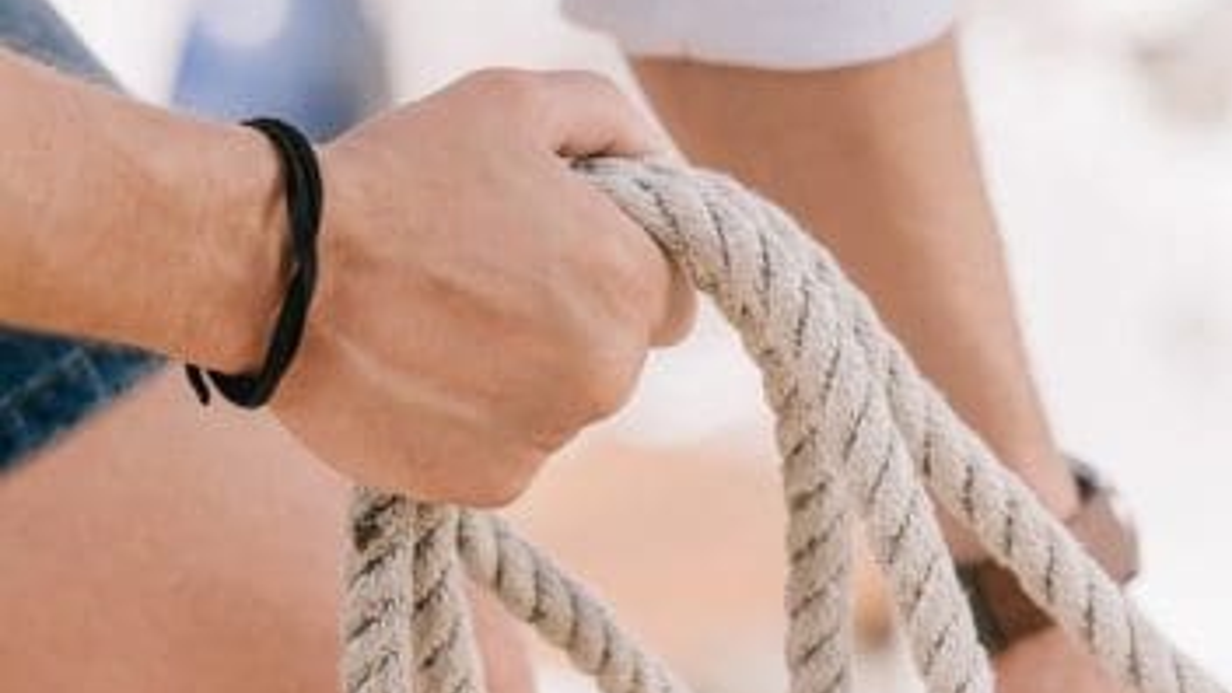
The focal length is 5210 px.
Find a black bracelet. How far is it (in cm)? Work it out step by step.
Pixel: (299, 274)
Edges: (250, 404), (306, 138)
Apparent size = sqrt((306 - 250)**2 + (404 - 138)**2) = 272 px
Actual size ~ 6.8 cm
Distance from the camera = focal length * actual size / apparent size = 5210 * 6.8 / 272 = 130.2 cm
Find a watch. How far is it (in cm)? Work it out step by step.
Pixel: (1086, 530)
Edges: (978, 628), (1121, 505)
Apparent size = sqrt((1121 - 978)**2 + (628 - 505)**2) = 189 px
Actual size ~ 6.0 cm
Distance from the camera = focal length * actual size / apparent size = 5210 * 6.0 / 189 = 165.4 cm
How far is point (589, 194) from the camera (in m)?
1.336
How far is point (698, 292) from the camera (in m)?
1.379
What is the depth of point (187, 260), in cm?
130.1
